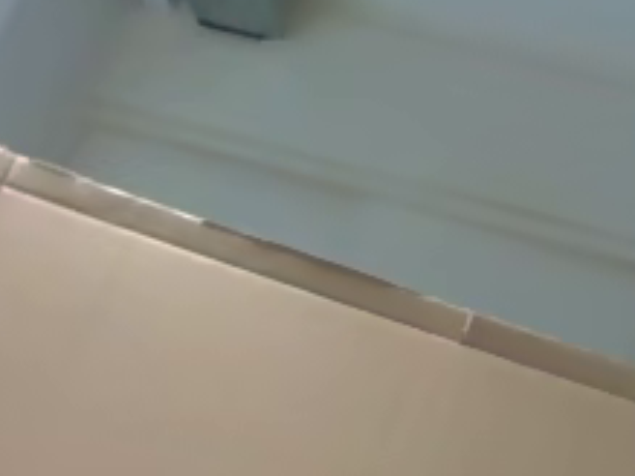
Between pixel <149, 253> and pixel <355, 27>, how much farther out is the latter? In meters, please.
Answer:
It's 2.19 m farther away.
